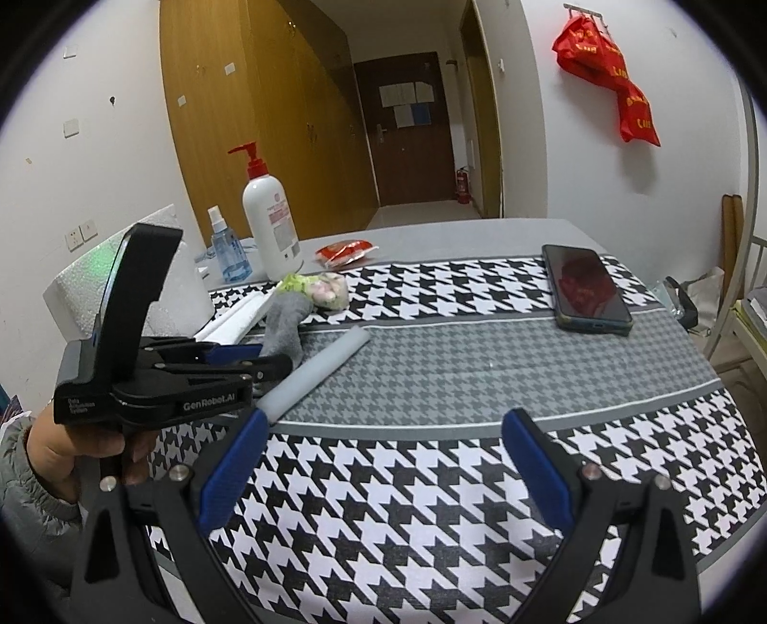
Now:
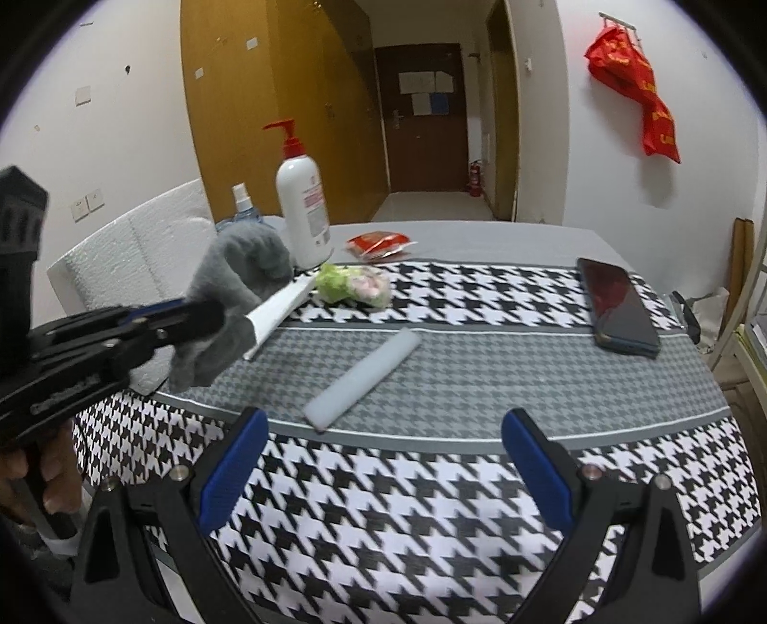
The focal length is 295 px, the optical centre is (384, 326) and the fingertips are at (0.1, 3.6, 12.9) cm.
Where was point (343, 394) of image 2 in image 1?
[291, 389]
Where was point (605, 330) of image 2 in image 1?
[567, 311]
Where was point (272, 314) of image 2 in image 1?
[237, 323]
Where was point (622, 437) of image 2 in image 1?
[586, 418]
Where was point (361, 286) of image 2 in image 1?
[318, 291]
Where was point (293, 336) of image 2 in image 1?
[259, 342]
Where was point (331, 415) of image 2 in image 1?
[280, 408]
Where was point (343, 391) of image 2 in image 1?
[292, 386]
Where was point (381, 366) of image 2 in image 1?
[329, 361]
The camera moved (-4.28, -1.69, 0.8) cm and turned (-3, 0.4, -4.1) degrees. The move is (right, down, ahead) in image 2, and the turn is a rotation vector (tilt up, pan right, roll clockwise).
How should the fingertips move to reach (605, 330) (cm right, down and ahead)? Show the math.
Match in image 1: (567, 311)
Lens distortion: too large to triangulate
Estimated depth ~ 20.8 cm
Right of the camera ~ 19.8 cm
Down from the camera ~ 0.4 cm
Offset = (right, down, depth) - fingertips = (19.8, 0.4, 20.8) - (0.1, 3.6, 12.9) = (19.7, -3.2, 7.9) cm
Would closing now pinch that exact spot? no
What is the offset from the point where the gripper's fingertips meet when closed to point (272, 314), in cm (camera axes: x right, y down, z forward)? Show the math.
Match in image 1: (237, 323)
Lens distortion: too large to triangulate
Estimated depth ~ 28.1 cm
Right of the camera ~ -11.3 cm
Down from the camera ~ -1.2 cm
Offset = (right, down, depth) - fingertips = (-11.3, -1.2, 28.1) - (0.1, 3.6, 12.9) = (-11.4, -4.8, 15.2) cm
Would closing now pinch that exact spot? no
